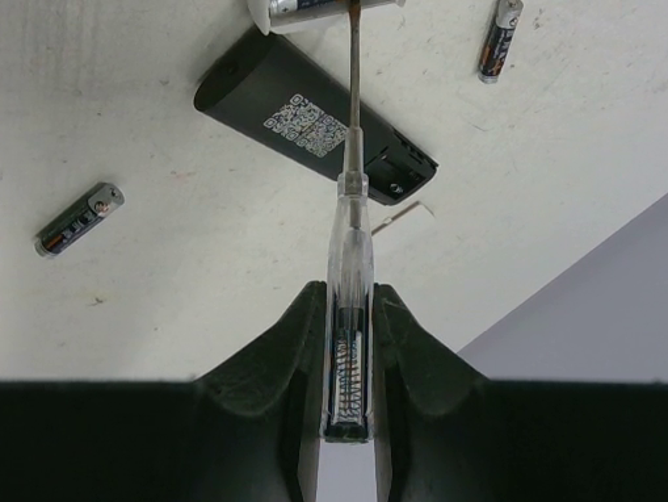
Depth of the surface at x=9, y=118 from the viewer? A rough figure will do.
7 inches
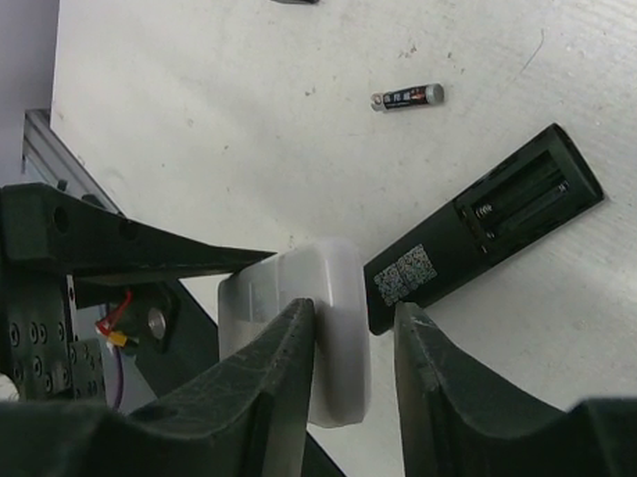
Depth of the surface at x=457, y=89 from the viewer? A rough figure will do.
11 inches
